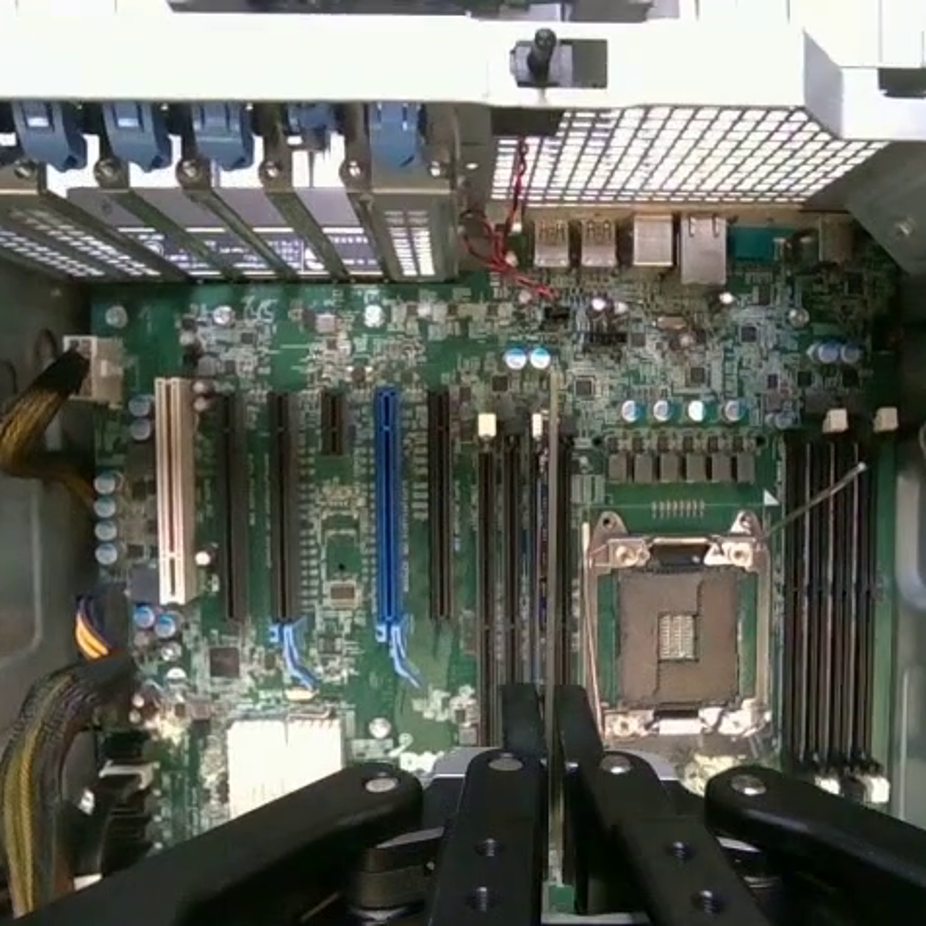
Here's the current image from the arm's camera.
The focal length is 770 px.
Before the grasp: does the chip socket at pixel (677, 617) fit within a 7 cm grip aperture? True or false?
true

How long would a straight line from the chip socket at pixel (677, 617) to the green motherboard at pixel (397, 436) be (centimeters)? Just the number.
13.4

